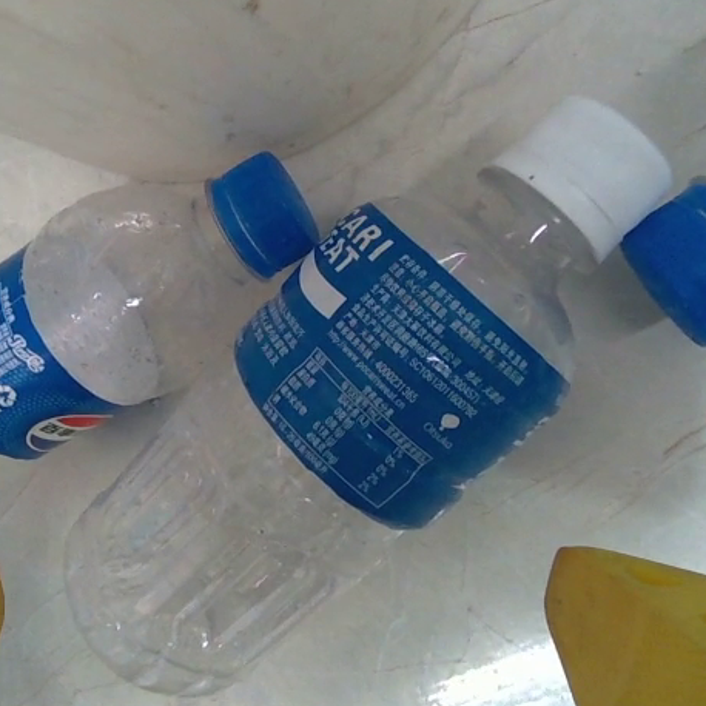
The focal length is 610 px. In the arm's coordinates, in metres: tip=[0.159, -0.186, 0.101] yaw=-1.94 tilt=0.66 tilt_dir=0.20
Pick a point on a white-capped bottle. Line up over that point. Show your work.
White-capped bottle: at (369, 415)
Spot straight below the gripper: (336, 539)
Offset right in the picture ≈ 0.009 m
Offset up in the picture ≈ 0.026 m
Picture right, in the arm's axes = (cos(yaw), sin(yaw)) = (cos(-1.94), sin(-1.94)) = (-0.361, -0.933)
Picture up, in the arm's axes = (-sin(yaw), cos(yaw)) = (0.933, -0.361)
Move = offset right × picture right + offset up × picture up = 0.009 × (-0.361, -0.933) + 0.026 × (0.933, -0.361) = (0.021, -0.018) m
New position = tip + move = (0.159, -0.186) + (0.021, -0.018) = (0.180, -0.204) m
Distance to move = √(0.021² + (-0.018)²) = 0.028 m
Lined up before moving (within 0.02 m)? 0.028 ≥ 0.02, so no
